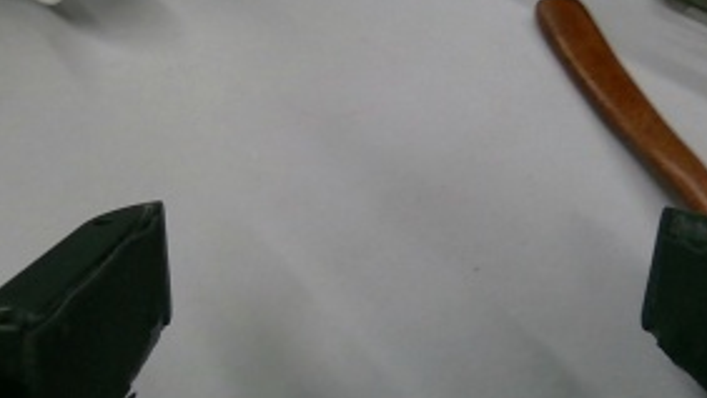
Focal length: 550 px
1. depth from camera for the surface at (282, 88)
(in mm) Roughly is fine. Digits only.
177
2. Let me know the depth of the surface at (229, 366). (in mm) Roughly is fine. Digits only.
124
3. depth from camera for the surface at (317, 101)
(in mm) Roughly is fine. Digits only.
172
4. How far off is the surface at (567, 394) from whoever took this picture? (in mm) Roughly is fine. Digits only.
114
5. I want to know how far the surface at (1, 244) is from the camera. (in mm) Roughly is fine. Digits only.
151
